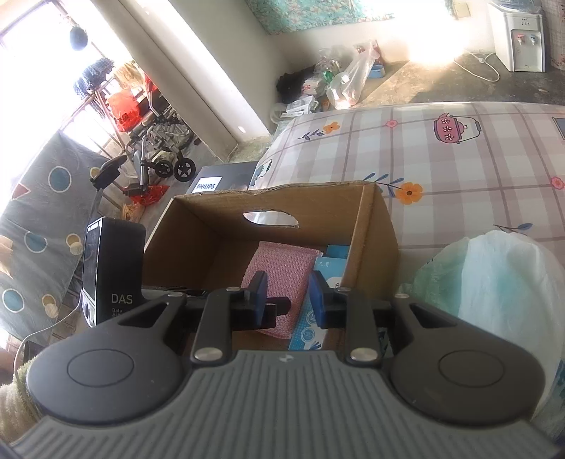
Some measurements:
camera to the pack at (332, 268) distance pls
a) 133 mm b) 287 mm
b
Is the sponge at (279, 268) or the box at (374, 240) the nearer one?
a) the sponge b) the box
b
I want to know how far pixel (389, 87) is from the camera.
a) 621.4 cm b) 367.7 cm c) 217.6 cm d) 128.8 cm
d
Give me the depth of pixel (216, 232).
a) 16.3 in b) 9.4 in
a
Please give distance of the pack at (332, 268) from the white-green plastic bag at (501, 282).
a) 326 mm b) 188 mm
b
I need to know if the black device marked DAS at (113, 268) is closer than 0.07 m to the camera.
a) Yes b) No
b
